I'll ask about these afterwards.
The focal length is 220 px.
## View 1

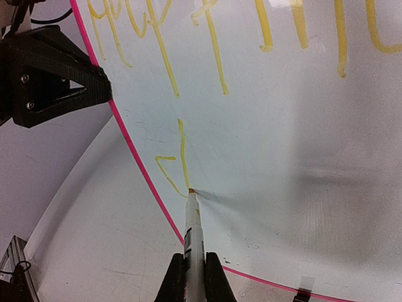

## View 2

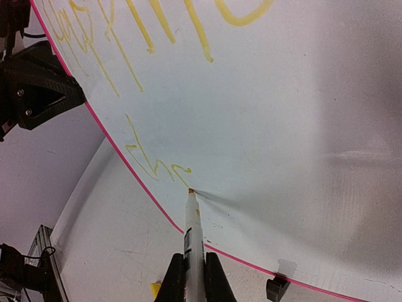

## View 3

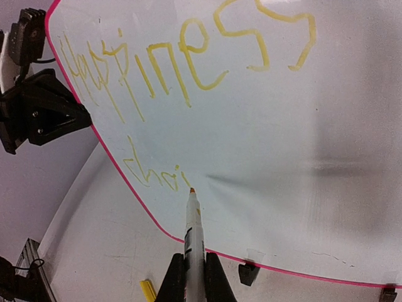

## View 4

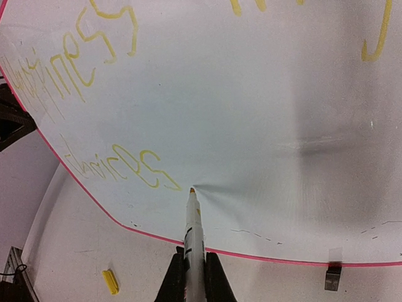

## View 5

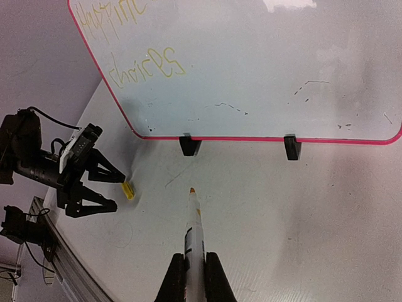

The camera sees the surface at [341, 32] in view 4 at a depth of 6 centimetres.
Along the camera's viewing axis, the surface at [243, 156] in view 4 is 11 centimetres out.
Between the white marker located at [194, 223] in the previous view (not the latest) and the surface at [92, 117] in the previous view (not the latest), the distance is 10 centimetres.
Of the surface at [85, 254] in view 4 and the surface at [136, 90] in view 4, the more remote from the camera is the surface at [85, 254] in view 4.
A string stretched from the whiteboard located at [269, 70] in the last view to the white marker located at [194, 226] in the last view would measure 17 centimetres.
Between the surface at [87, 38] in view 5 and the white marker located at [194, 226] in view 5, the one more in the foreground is the white marker located at [194, 226] in view 5.
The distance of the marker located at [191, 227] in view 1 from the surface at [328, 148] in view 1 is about 8 centimetres.
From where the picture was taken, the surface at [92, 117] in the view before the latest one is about 14 centimetres away.
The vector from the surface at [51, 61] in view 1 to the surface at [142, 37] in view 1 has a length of 7 centimetres.
